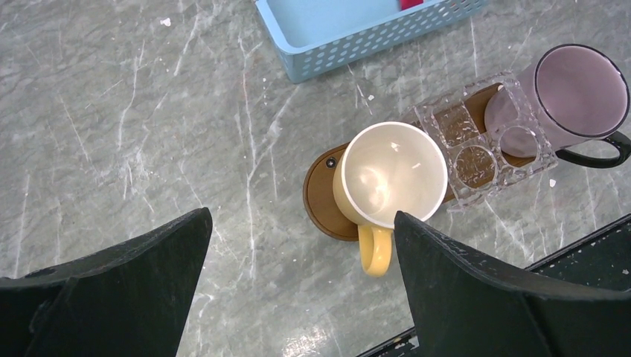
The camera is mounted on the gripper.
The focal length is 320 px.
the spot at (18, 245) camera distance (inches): 12.8
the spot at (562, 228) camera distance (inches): 14.9
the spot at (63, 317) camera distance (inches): 2.5
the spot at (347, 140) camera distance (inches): 14.7
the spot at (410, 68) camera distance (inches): 15.6
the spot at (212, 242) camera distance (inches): 13.4
